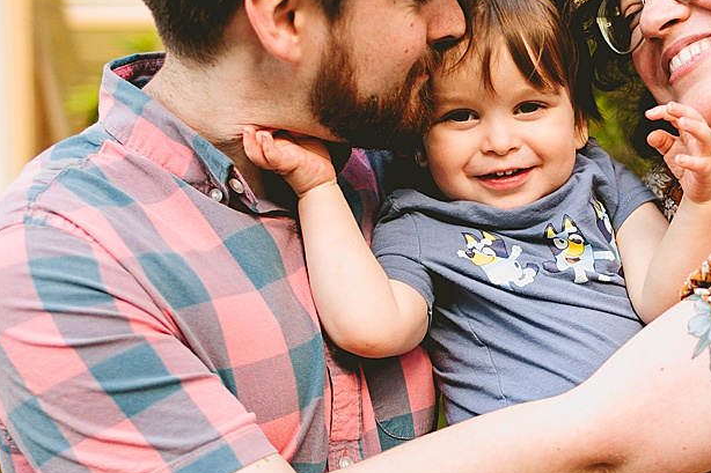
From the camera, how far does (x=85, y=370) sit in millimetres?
1257

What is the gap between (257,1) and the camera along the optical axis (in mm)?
1447

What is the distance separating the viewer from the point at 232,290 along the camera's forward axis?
4.70 feet

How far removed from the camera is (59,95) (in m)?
4.58

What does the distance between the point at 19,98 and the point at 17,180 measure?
4.16 meters

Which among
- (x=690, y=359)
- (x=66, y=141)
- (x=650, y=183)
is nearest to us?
(x=690, y=359)

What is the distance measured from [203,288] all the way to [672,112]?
1.94ft

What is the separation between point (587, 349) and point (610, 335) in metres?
0.04

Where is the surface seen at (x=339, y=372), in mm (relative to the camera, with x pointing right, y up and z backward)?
(-18, -170, -1541)

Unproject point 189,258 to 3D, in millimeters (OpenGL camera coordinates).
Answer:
(-182, -25, -1407)

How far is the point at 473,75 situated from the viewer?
1711 mm

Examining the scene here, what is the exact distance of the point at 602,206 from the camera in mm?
1804

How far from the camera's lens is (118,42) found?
539cm

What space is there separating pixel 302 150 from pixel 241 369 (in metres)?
0.30

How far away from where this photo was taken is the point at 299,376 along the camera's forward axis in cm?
148

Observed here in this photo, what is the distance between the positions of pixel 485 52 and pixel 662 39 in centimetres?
25

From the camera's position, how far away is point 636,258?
1705 mm

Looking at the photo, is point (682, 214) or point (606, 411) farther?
point (682, 214)

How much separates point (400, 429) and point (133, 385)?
1.47ft

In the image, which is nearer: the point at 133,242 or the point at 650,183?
the point at 133,242

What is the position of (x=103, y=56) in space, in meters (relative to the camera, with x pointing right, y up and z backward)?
(-1.01, 0.73, -5.24)

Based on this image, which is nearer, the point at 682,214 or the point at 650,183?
the point at 682,214

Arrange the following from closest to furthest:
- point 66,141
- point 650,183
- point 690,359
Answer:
1. point 690,359
2. point 66,141
3. point 650,183
